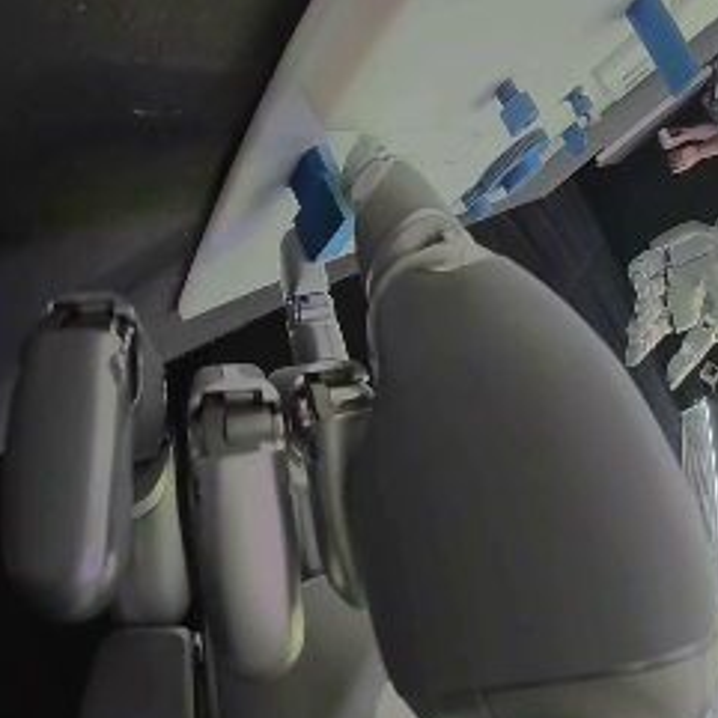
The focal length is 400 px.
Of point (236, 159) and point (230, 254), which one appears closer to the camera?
point (236, 159)

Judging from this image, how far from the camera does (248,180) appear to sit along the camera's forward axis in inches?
4.75

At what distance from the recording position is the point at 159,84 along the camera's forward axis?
76 mm

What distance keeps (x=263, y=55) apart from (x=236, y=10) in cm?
1.6

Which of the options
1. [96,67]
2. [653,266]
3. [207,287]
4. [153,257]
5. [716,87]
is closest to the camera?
[96,67]

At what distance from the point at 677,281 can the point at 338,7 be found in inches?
16.34

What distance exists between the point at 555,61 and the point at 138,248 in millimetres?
176

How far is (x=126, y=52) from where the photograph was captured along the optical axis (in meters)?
0.064

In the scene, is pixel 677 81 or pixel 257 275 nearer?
pixel 677 81

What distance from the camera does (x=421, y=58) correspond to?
0.296 feet

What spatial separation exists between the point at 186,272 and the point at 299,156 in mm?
68

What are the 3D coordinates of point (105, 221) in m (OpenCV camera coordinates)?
(-0.074, -0.030, 0.102)

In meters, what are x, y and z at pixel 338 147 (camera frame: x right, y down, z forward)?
(-0.008, -0.057, 0.128)

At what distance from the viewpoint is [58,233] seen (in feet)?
0.300

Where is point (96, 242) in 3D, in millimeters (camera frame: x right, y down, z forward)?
(-80, -27, 106)

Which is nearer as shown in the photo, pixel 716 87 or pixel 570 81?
pixel 570 81

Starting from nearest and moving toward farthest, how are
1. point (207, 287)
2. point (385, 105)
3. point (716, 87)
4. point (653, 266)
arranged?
point (385, 105) < point (207, 287) < point (653, 266) < point (716, 87)

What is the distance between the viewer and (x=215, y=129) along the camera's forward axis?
10.1 centimetres

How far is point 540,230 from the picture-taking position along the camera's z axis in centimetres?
153.0

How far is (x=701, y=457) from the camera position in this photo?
1734 mm

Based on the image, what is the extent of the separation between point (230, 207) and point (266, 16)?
0.059 meters

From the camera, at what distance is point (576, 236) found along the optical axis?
182.0 cm
